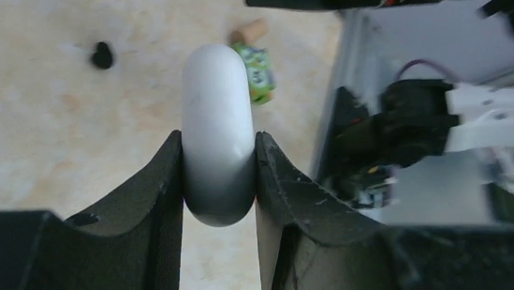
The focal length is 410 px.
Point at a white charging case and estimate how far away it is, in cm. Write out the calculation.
Location: (217, 90)
Opposite edges: (212, 44), (223, 227)
Size in the image = √((223 - 212)² + (227 - 44)²) = 183 px
Actual size ≈ 6.2 cm
Distance = focal length · actual size / size in the image = 410 · 6.2 / 183 = 13.9 cm
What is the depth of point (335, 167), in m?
0.521
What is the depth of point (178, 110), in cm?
41.5
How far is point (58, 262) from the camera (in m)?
0.035
